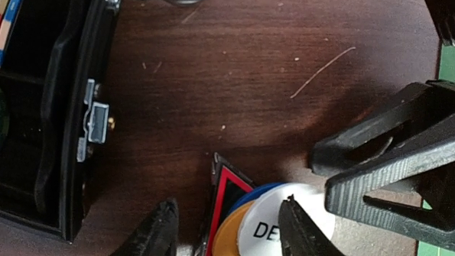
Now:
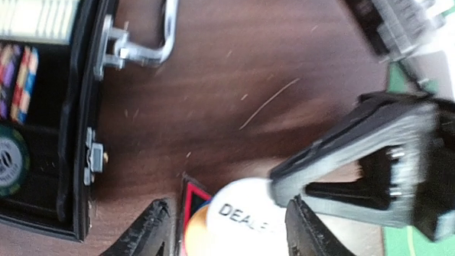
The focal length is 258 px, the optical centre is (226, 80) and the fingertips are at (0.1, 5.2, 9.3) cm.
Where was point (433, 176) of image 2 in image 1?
out of view
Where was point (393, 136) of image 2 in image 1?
out of view
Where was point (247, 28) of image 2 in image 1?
out of view
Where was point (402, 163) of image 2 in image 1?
out of view
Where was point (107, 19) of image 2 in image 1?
out of view
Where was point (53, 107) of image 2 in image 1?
[44, 48]
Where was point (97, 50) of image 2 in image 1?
out of view
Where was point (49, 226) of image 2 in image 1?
[25, 218]
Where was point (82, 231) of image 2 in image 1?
[70, 229]
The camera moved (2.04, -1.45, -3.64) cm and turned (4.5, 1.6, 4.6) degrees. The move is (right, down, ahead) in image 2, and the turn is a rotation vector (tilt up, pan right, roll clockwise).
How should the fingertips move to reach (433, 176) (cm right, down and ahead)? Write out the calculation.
Match in image 1: out of view, so can't triangulate
Depth ≈ 9.1 cm
Right of the camera ≈ 10.1 cm
Down from the camera ≈ 4.7 cm
Offset = (right, down, depth) - fingertips = (10.1, 4.7, 9.1) - (0.1, 5.2, 9.3) = (10.0, -0.5, -0.2) cm
Between the fingers? no
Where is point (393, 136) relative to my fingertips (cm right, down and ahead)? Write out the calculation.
Match in image 1: out of view, so can't triangulate
Depth ≈ 9.8 cm
Right of the camera ≈ 7.5 cm
Down from the camera ≈ 2.5 cm
Offset = (right, down, depth) - fingertips = (7.5, 2.5, 9.8) - (0.1, 5.2, 9.3) = (7.4, -2.7, 0.5) cm
Between the fingers? no
